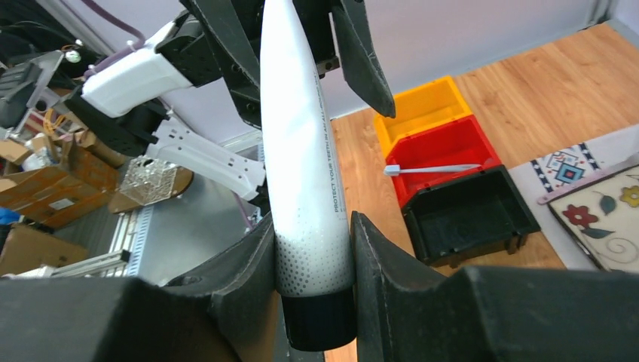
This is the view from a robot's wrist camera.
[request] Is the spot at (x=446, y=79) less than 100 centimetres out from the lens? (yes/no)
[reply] yes
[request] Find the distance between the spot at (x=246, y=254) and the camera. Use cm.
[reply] 9
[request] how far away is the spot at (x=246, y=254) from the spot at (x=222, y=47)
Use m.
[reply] 0.15
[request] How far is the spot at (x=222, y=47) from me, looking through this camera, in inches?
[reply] 8
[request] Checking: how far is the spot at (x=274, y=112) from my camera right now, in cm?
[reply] 12
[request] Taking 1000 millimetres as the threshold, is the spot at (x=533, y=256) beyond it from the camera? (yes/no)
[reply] no
